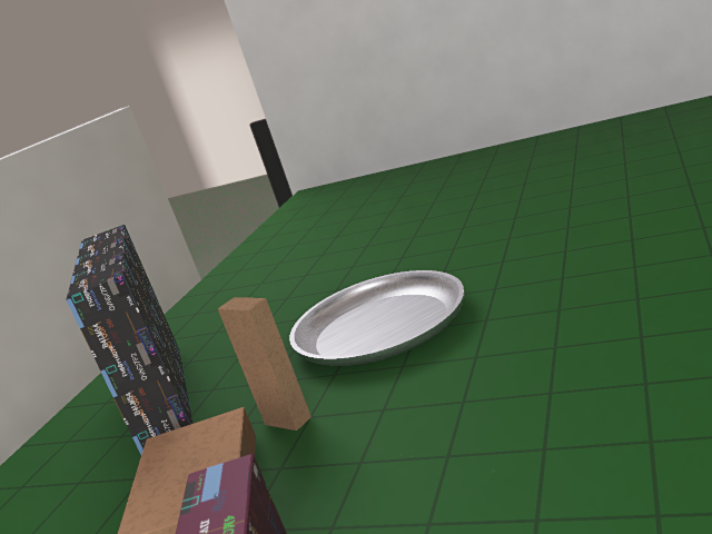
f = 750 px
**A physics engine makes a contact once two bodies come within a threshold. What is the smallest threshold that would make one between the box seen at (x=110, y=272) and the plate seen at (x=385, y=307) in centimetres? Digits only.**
9.2

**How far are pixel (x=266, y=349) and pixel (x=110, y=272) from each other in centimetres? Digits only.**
13.0

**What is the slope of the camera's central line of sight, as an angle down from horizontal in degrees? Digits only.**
19

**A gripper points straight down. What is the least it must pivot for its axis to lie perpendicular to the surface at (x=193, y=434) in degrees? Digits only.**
0

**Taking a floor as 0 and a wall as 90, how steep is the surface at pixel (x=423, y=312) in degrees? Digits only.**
0

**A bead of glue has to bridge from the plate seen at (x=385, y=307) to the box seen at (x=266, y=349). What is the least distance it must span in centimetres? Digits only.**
4.8

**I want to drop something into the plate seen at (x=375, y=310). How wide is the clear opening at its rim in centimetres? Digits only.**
14.2

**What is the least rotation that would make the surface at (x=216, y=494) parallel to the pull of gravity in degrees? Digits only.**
90

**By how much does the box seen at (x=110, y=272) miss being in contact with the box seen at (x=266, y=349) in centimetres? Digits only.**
5.7

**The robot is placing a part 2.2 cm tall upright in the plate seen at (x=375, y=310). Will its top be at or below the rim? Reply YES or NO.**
NO.

